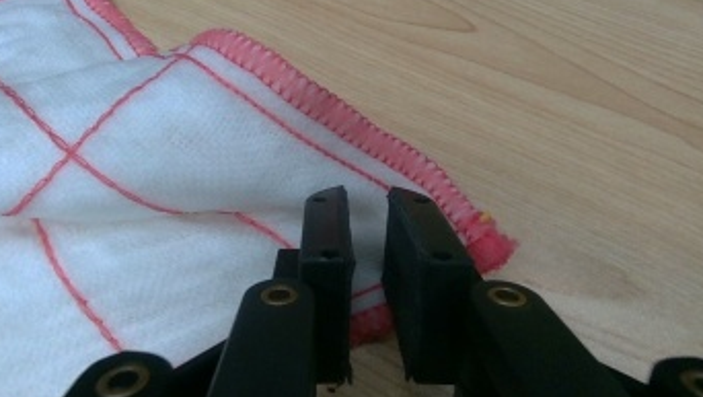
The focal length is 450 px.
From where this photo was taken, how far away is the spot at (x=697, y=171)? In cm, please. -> 13.0 centimetres
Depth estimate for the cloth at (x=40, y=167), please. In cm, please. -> 9.7 centimetres
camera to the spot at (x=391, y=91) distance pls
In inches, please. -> 5.4 inches
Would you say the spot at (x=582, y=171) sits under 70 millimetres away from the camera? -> no
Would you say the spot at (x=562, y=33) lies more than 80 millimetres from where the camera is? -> yes
